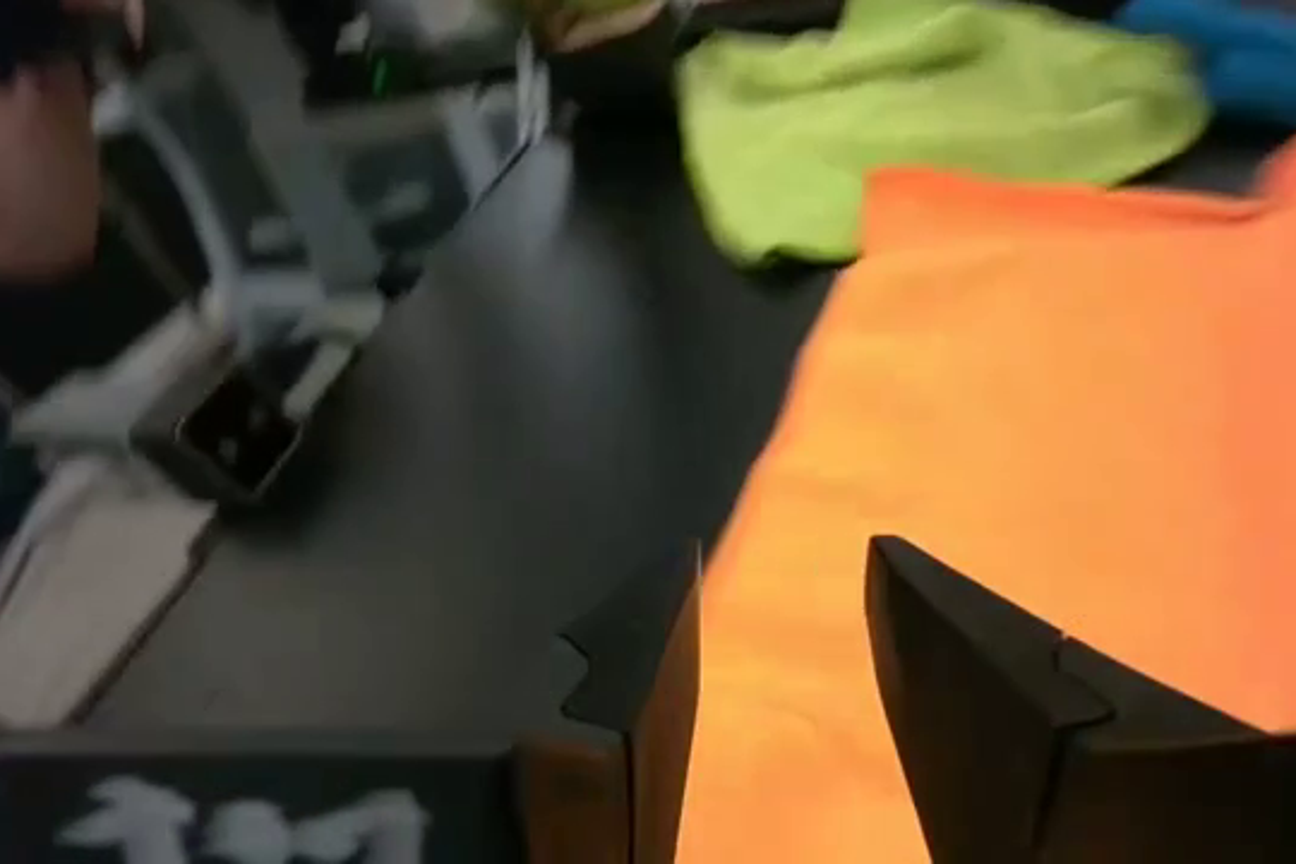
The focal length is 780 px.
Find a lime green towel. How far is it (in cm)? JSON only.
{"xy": [944, 109], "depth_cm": 40.1}
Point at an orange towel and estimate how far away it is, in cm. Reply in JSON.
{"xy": [1088, 409], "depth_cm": 25.3}
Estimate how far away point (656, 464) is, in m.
0.281
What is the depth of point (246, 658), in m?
0.260
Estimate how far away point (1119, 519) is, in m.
0.223
